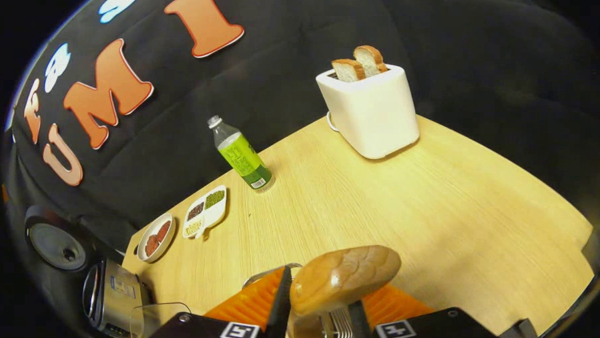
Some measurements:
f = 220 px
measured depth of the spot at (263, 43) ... 493 mm.
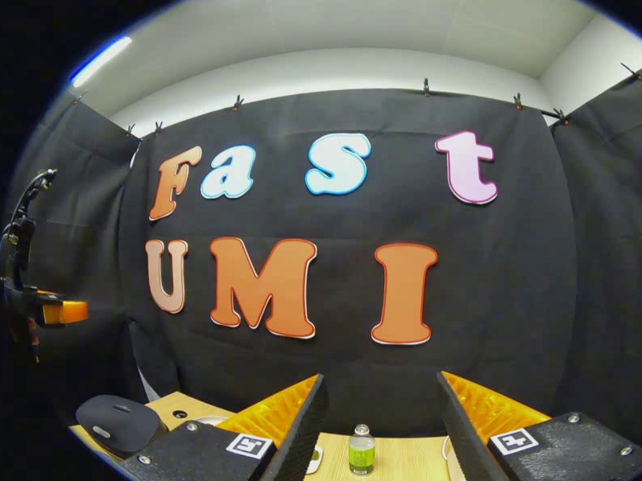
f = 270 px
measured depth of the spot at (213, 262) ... 784 mm.
